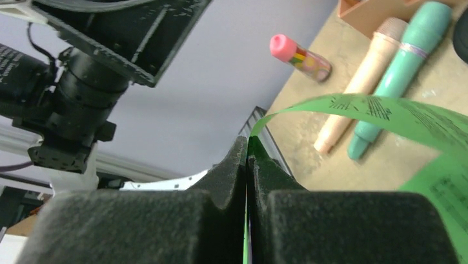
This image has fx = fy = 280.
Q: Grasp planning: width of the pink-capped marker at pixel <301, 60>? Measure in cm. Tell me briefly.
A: The estimated width of the pink-capped marker at pixel <301, 60> is 3.7 cm.
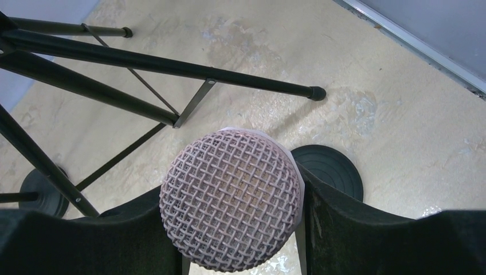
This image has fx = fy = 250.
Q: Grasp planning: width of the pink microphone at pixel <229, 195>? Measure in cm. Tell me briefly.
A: The estimated width of the pink microphone at pixel <229, 195> is 4.5 cm.
